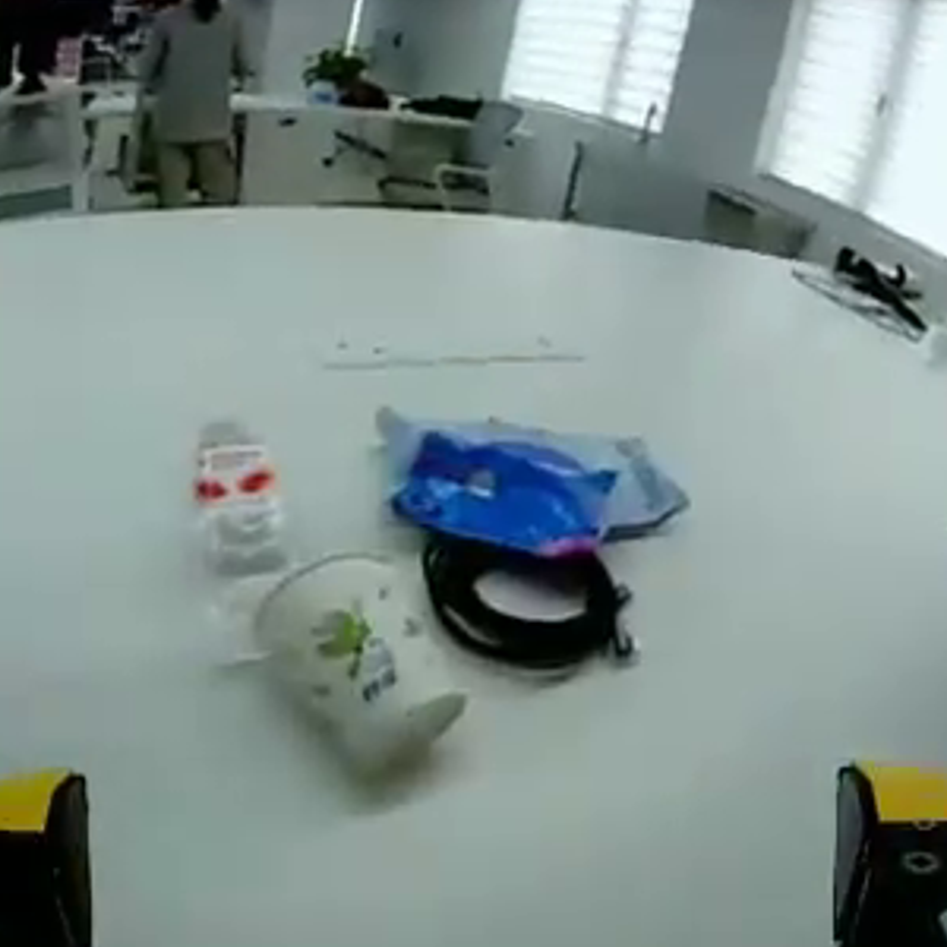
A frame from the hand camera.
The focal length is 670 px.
Would a camera move just long enough to touch the paper cup at (345,632) be too short to touch the blue packet at (519,497)?
Options: no | yes
yes
If the aim is to nudge the blue packet at (519,497) so it ends up nearer the paper cup at (345,632), should the gripper contact the blue packet at (519,497) on its left or right side from the camera's perspective?
Options: left | right
right
With the camera looking straight north, which compass direction, west or east, leads from the blue packet at (519,497) toward the paper cup at (345,632)?
Options: west | east
west
